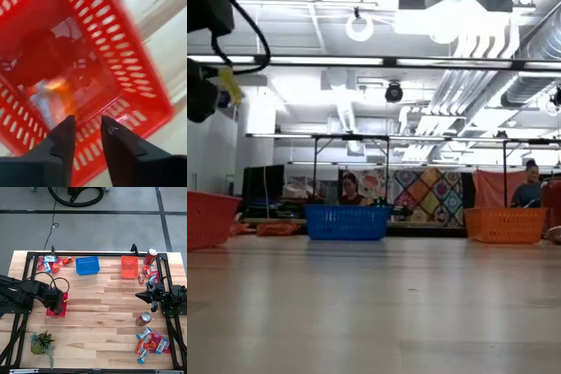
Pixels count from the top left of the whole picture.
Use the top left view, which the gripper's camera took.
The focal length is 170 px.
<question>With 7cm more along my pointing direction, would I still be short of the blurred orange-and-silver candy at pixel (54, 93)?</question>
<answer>No.</answer>
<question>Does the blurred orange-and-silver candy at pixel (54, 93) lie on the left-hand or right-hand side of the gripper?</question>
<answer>Left, judging by the image.</answer>
